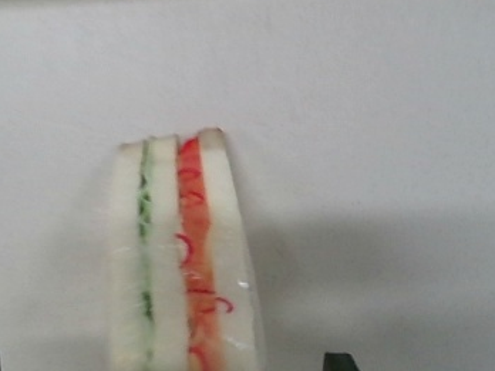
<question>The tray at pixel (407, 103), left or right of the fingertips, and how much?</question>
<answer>right 10.1 cm</answer>
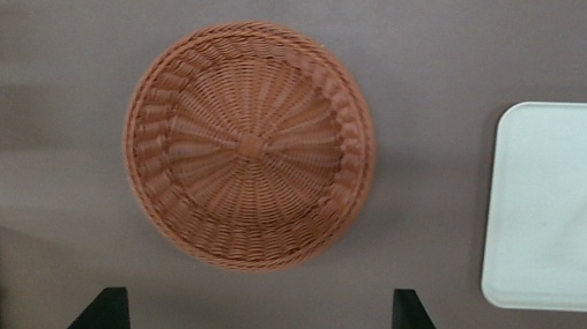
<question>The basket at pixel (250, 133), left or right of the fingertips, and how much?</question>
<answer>left 4.4 cm</answer>
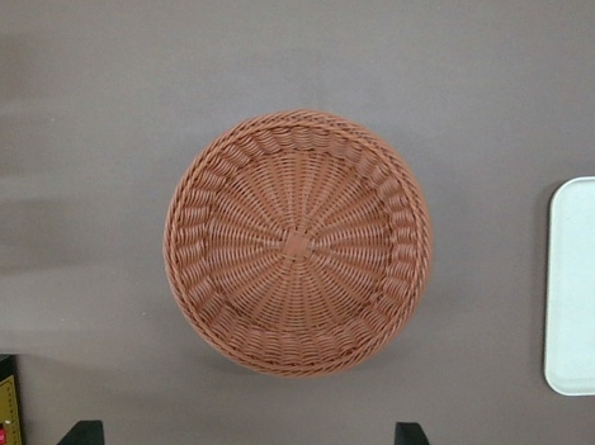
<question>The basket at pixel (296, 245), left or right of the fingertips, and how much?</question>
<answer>right 2.2 cm</answer>
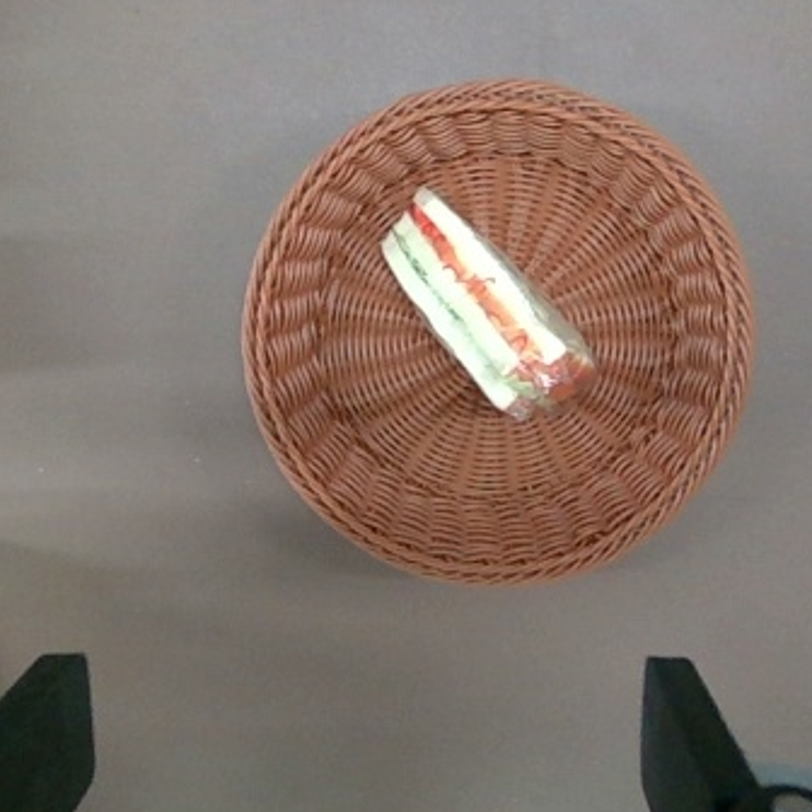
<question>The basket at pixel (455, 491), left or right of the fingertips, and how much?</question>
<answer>right 2.2 cm</answer>
